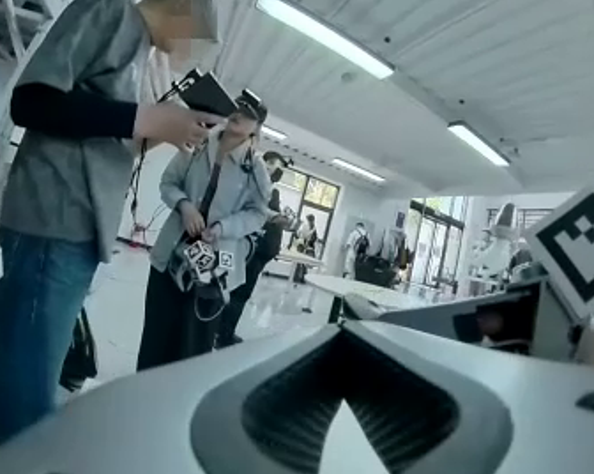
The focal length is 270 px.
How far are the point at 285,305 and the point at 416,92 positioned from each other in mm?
3079

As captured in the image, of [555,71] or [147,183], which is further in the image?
[147,183]

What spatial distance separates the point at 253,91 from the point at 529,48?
10.754 ft

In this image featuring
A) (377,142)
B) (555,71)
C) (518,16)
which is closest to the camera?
(518,16)

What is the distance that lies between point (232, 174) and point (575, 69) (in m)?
2.804

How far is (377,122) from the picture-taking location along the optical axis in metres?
3.283

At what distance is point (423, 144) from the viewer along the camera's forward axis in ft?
11.430

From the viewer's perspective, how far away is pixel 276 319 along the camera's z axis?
303.8 cm

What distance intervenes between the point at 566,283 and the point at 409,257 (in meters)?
4.698

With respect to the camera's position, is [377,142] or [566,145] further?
[377,142]

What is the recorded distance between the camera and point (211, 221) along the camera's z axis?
111.0 cm

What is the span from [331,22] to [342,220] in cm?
329.7

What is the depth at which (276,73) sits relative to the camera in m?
2.789

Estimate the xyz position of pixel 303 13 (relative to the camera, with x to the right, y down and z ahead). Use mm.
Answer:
(-7, -1492, 1409)

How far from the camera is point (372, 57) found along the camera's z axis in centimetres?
167.1

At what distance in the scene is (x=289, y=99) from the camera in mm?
3352

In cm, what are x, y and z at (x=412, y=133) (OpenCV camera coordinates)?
(161.2, -143.3, 328.6)

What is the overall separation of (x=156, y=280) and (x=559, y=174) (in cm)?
494.6

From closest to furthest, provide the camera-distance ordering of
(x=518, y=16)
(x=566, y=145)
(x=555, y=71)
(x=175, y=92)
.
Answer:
1. (x=175, y=92)
2. (x=518, y=16)
3. (x=555, y=71)
4. (x=566, y=145)

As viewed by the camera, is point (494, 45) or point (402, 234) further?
point (402, 234)

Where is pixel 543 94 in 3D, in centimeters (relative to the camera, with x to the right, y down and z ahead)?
(236.1, -130.5, 165.3)

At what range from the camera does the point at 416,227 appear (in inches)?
173.93

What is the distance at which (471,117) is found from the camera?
251.4cm
